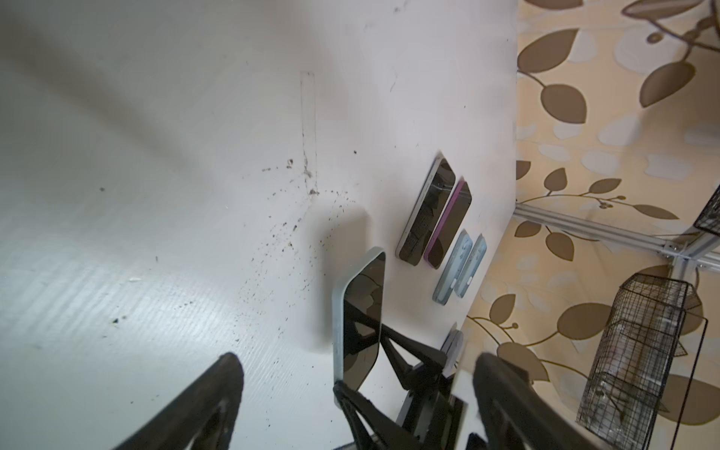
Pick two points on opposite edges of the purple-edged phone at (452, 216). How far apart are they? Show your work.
True span ≈ 14.5 cm
Opposite edges: (430, 263), (467, 186)
Apparent span = √((467 - 430)² + (263 - 186)²) = 85 px
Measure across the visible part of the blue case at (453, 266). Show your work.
True span ≈ 15.4 cm
Opposite edges: (438, 302), (468, 235)
Apparent span = √((468 - 438)² + (302 - 235)²) = 73 px
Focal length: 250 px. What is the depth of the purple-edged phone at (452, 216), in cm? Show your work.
Depth = focal length · true span / apparent span = 250 · 14.5 / 85 = 42.6 cm
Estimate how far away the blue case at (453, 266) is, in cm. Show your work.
Depth = focal length · true span / apparent span = 250 · 15.4 / 73 = 52.7 cm
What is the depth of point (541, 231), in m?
0.86
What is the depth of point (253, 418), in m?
0.24
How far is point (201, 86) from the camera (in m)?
0.14
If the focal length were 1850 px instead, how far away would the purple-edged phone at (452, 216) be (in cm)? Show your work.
Depth = focal length · true span / apparent span = 1850 · 14.5 / 85 = 315.6 cm
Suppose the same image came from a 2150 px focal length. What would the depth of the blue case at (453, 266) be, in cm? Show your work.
Depth = focal length · true span / apparent span = 2150 · 15.4 / 73 = 453.6 cm
